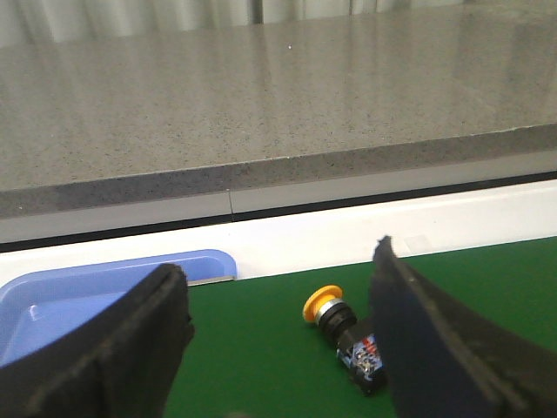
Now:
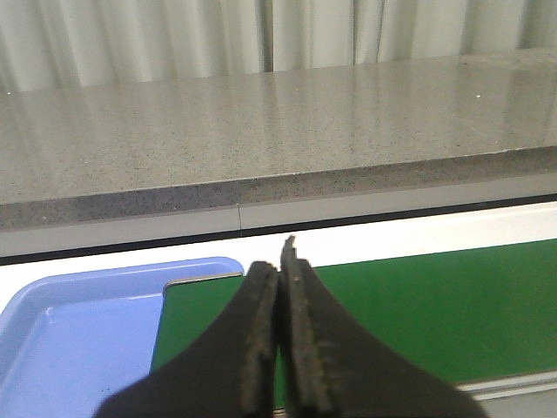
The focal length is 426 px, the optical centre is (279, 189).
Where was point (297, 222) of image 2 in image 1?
[289, 205]
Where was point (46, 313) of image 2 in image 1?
[29, 311]
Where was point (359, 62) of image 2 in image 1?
[356, 12]
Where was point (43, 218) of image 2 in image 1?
[19, 208]
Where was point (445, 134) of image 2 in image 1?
[449, 107]
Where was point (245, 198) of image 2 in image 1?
[236, 183]
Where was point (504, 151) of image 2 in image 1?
[512, 129]
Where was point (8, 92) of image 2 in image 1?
out of view
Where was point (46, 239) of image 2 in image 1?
[25, 228]
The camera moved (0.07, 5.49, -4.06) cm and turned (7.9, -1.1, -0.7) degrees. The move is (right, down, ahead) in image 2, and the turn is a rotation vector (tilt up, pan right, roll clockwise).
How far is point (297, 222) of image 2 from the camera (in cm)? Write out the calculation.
Match in image 1: (289, 205)
Lens distortion: small
Corrected for the turn = (289, 205) rotated by (-7.9, 1.1, 0.7) degrees = (297, 265)
Disparity in y = 265 - 222 = 43 px
Pixels from centre = 265 - 189 = 76 px
Depth = (focal length * move down - pixels from centre * move ahead) / disparity = (426 * 5.49 - 76 * (-4.06)) / 43 = (2338.74 - (-308.56)) / 43 = 2647.3 / 43 = 61.6 cm
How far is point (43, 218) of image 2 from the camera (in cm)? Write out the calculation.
Match in image 1: (19, 208)
Lens distortion: small
Corrected for the turn = (19, 208) rotated by (-7.9, 1.1, 0.7) degrees = (26, 264)
Disparity in y = 264 - 218 = 46 px
Pixels from centre = 264 - 189 = 75 px
Depth = (focal length * move down - pixels from centre * move ahead) / disparity = (426 * 5.49 - 75 * (-4.06)) / 46 = (2338.74 - (-304.5)) / 46 = 2643.24 / 46 = 57.5 cm
